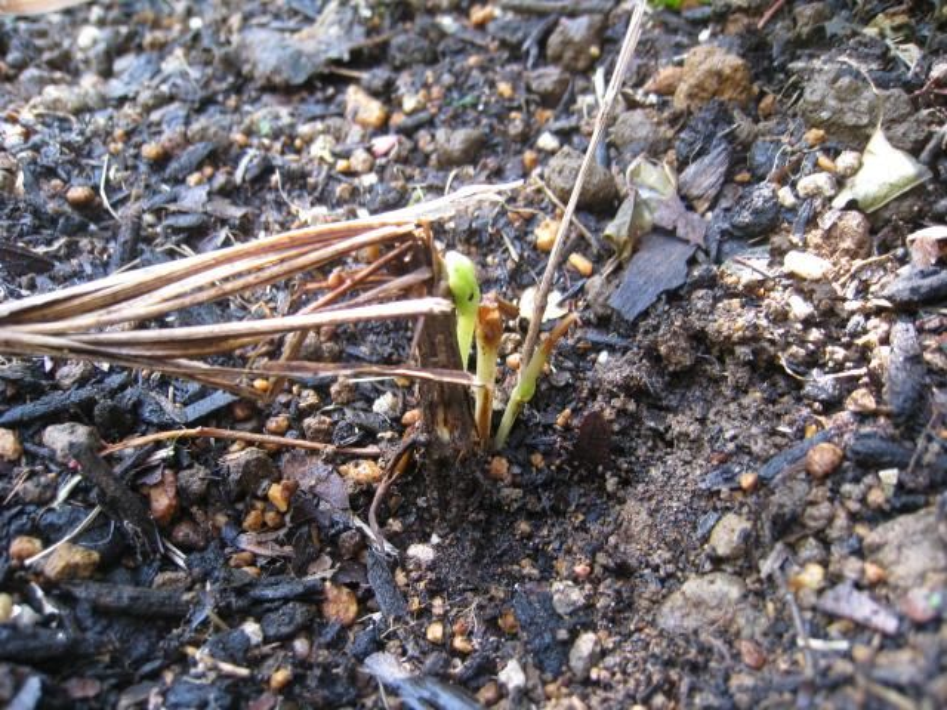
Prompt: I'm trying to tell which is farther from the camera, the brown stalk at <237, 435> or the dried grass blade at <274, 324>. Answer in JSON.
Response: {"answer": "brown stalk"}

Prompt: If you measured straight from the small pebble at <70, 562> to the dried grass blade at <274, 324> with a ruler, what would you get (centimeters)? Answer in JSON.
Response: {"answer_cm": 6.8}

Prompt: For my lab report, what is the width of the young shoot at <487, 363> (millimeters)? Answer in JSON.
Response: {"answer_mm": 4}

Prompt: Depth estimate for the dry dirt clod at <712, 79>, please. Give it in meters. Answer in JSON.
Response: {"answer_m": 0.301}

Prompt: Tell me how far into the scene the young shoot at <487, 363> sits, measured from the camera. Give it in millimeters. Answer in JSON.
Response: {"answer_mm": 247}

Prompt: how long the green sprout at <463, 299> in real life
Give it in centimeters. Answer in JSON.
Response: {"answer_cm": 2.3}

